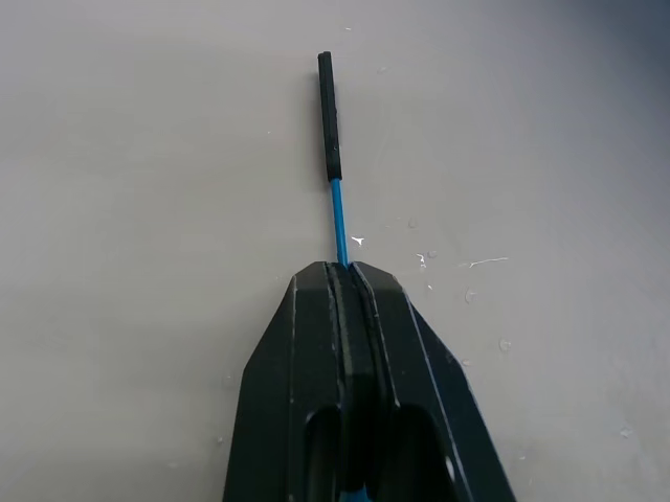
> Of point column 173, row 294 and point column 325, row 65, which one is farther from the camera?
point column 325, row 65
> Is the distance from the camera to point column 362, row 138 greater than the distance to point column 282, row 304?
Yes
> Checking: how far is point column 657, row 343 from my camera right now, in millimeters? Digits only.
105
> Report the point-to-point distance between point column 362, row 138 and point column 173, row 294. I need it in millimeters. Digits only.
67
